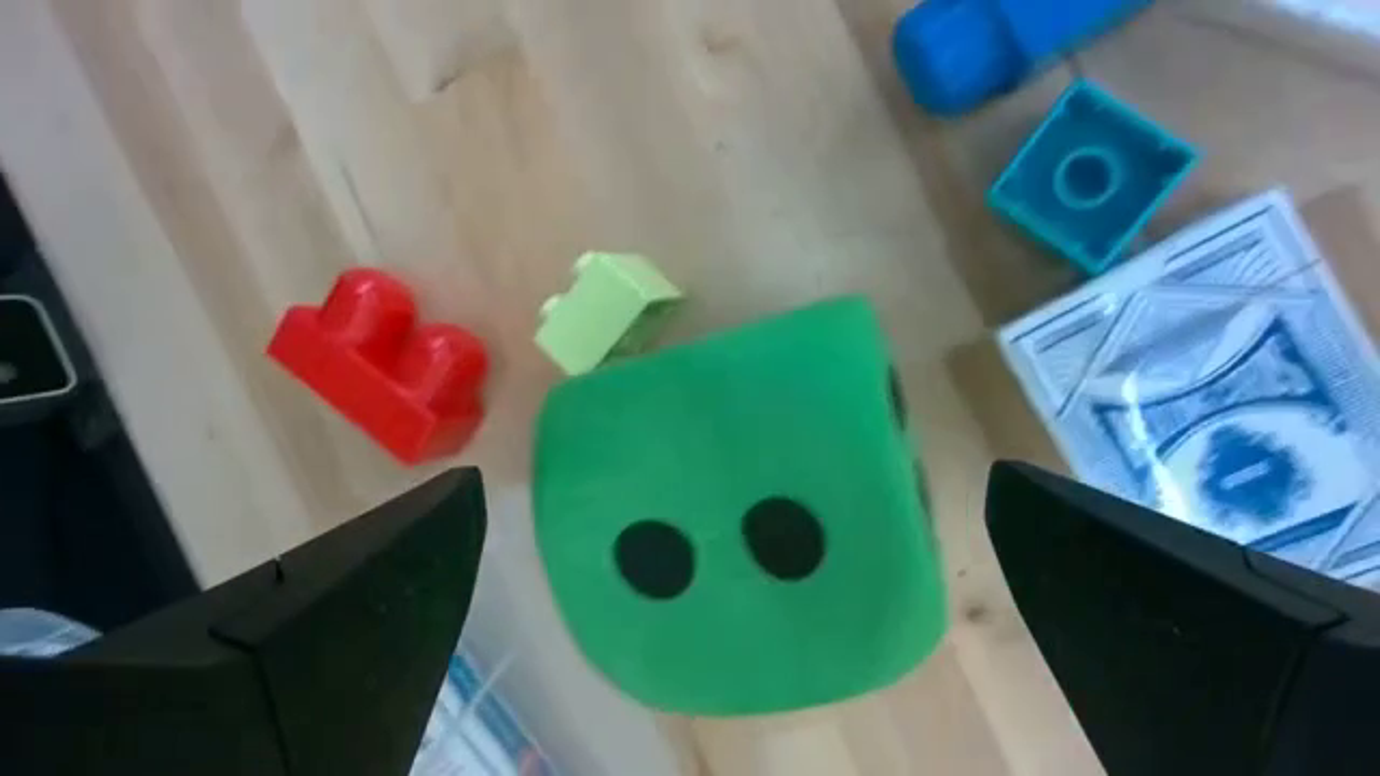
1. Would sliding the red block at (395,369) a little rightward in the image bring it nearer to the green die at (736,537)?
Yes
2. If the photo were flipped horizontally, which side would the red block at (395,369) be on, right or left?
Right
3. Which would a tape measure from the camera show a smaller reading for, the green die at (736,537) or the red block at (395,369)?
The green die
